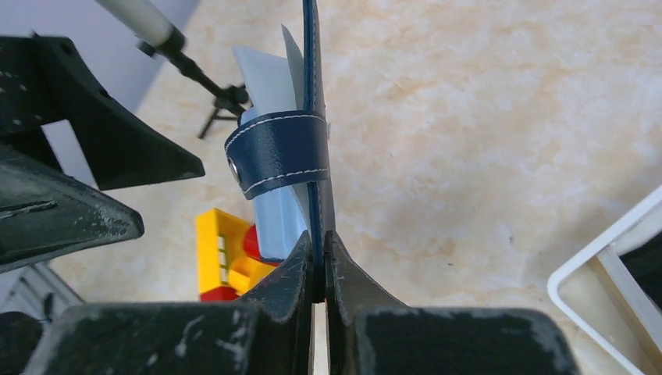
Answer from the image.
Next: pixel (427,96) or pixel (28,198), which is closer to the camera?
Pixel (28,198).
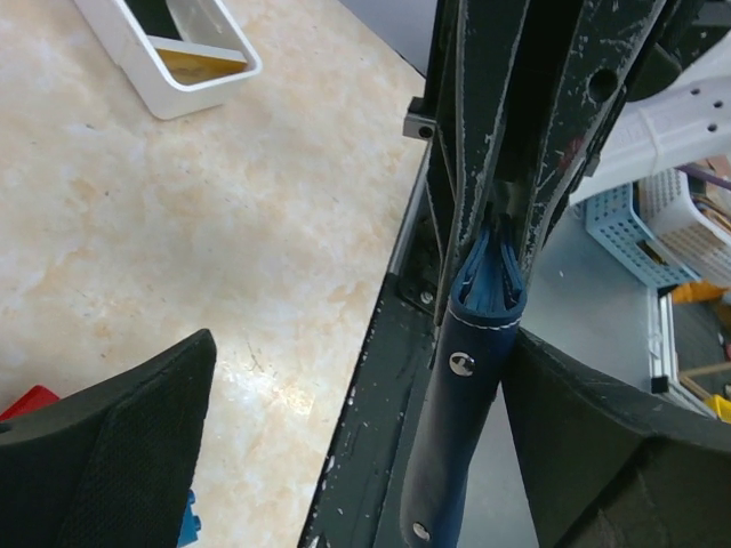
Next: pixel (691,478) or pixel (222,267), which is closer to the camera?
Pixel (691,478).
